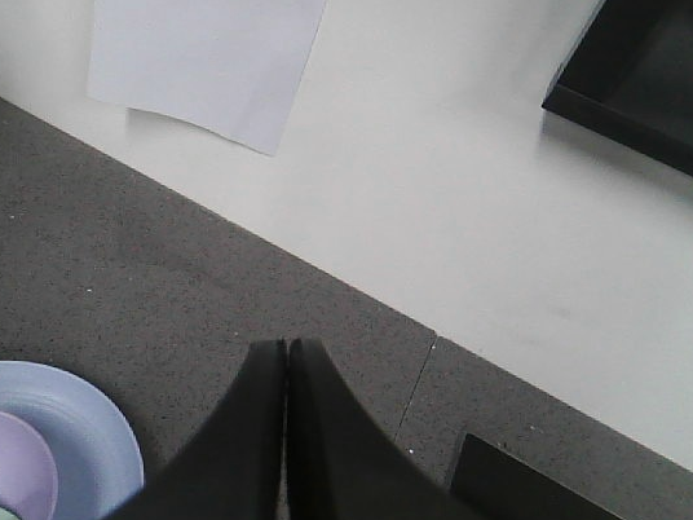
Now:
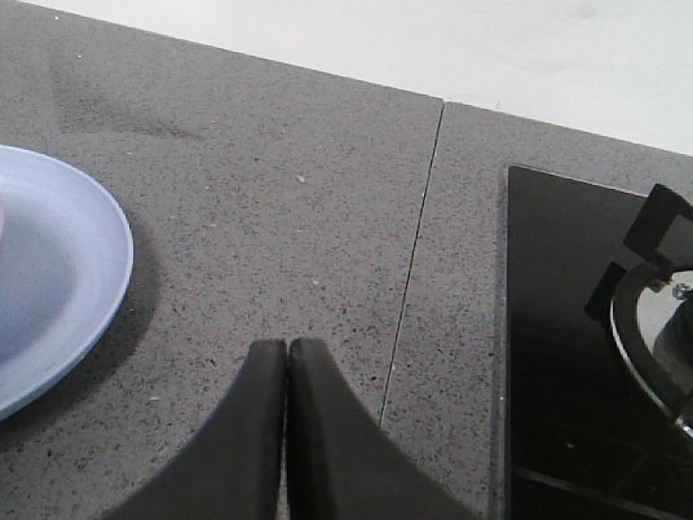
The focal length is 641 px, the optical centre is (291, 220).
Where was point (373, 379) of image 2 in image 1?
out of view
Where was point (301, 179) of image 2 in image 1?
hidden
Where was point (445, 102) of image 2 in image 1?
[436, 337]
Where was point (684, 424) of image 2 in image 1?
out of view
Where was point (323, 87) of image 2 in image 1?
[337, 301]
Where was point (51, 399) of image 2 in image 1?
out of view
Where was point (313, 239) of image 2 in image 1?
hidden
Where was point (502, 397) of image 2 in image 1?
out of view
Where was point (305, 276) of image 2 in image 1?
out of view
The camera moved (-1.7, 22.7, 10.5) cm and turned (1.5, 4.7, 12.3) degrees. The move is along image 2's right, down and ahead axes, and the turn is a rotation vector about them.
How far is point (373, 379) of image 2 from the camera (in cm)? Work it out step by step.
Same point in image 1: out of view, so can't triangulate
Estimated depth ≈ 33.7 cm
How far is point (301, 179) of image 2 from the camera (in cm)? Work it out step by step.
Same point in image 1: hidden, so can't triangulate
Estimated depth ≈ 47.7 cm
